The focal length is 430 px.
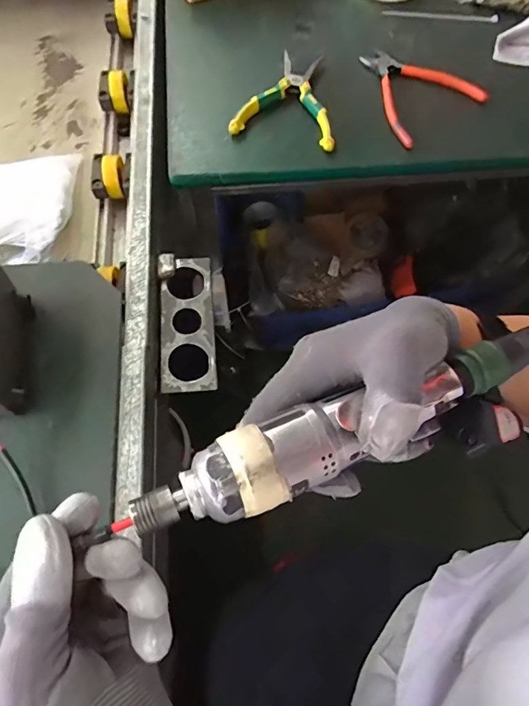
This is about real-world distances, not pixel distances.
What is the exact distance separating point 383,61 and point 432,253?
1.759 ft

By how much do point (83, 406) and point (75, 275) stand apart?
0.130 m

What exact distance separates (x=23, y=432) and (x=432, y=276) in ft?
2.989

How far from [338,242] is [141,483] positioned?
855mm

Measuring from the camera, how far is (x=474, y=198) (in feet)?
2.751

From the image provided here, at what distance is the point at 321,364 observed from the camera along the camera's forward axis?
23.2 centimetres

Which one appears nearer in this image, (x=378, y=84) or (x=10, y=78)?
(x=378, y=84)

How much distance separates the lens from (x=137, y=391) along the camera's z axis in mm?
382

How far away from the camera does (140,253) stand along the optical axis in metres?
0.433

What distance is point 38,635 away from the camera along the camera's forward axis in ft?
0.568

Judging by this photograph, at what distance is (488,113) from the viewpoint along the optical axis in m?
0.506

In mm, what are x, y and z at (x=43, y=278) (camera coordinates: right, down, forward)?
(-209, -70, 411)

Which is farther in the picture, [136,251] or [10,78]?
[10,78]

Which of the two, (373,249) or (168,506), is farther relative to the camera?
(373,249)

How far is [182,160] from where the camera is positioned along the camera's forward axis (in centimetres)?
47.8

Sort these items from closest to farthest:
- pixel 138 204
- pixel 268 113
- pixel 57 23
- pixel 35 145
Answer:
pixel 138 204 → pixel 268 113 → pixel 35 145 → pixel 57 23

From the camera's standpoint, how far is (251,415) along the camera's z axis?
0.794 ft

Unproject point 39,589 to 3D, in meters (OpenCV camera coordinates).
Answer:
(-0.091, 0.096, 0.176)

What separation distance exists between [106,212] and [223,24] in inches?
11.59

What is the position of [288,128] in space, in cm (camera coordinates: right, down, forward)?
(2.8, -25.7, 49.7)

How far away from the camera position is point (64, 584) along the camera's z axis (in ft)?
0.594

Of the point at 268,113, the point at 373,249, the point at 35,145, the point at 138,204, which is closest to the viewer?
the point at 138,204

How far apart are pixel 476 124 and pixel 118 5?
0.498 metres
